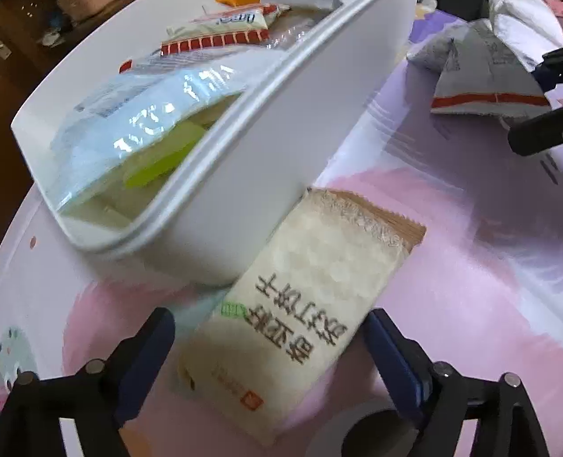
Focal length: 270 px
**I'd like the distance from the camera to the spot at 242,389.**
Around 10 cm.

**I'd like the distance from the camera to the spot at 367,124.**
Around 16 cm.

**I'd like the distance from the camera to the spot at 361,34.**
Around 10 cm.

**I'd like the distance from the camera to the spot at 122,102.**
Around 9 cm.

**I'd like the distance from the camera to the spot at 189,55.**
Around 13 cm.

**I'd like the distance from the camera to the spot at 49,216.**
Around 19 cm.

